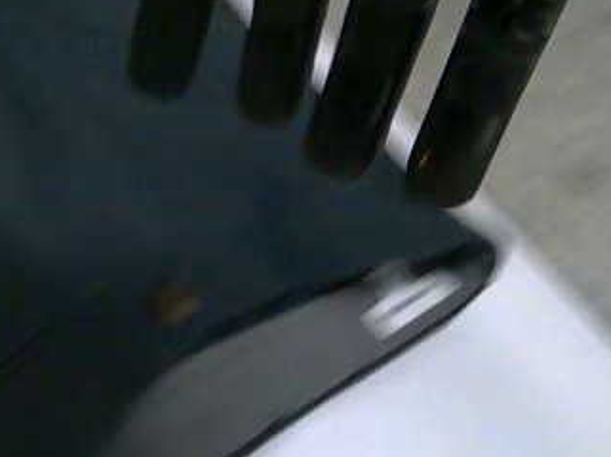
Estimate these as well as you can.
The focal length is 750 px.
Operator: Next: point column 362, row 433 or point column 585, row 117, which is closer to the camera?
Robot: Point column 362, row 433 sits closer.
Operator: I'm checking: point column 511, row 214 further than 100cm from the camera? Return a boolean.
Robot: false
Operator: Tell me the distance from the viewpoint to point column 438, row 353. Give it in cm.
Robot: It's 43.1cm away.
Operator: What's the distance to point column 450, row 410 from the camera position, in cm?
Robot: That's 39.7cm.
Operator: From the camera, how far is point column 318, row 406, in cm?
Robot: Close to 32.9cm.
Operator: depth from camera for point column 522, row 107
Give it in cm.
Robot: 64.6cm from the camera.
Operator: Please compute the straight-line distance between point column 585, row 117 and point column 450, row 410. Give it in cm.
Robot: 32.2cm
